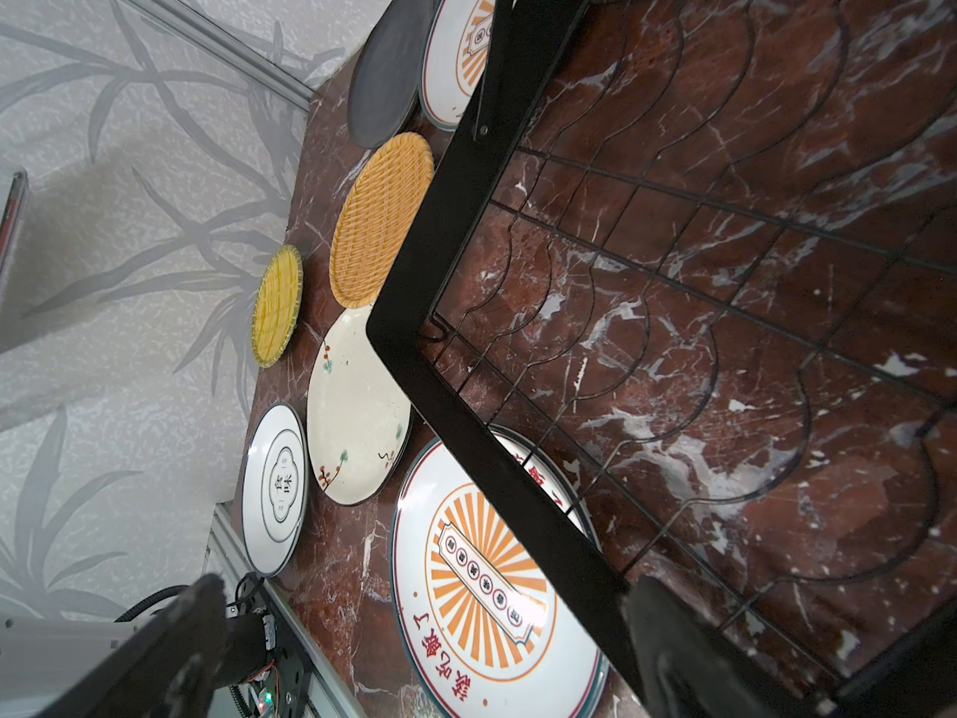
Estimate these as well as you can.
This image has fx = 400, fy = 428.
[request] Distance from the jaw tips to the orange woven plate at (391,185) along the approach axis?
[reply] around 41.0 centimetres
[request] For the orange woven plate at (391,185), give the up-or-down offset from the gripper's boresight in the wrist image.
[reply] up: 5.0 centimetres
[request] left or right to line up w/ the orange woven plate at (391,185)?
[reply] left
